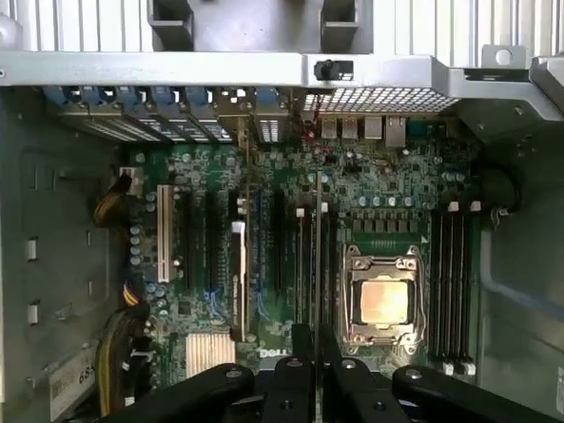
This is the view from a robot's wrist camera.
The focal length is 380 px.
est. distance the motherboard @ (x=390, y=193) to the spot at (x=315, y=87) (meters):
0.176
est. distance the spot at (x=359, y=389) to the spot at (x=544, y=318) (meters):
0.238
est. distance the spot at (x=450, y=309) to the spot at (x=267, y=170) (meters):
0.212
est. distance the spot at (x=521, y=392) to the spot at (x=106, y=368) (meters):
0.310
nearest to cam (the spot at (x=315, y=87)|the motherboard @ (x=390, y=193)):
spot at (x=315, y=87)
